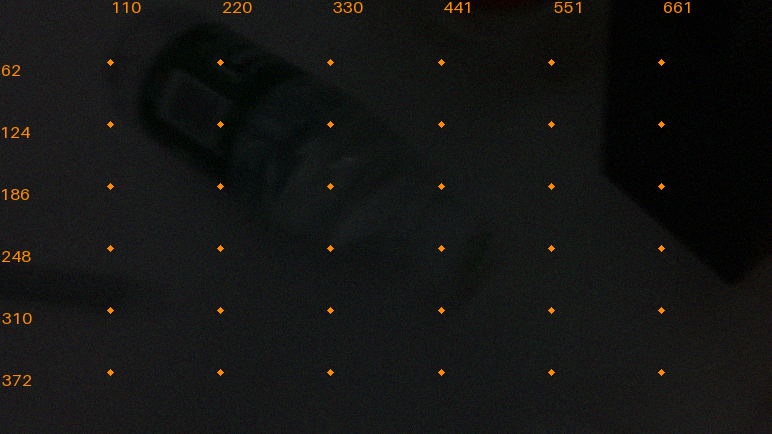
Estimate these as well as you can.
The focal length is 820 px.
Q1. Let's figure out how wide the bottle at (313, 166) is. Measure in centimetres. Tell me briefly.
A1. Something like 5.9 centimeters.

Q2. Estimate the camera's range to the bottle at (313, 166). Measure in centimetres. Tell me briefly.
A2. About 30.8 centimeters.

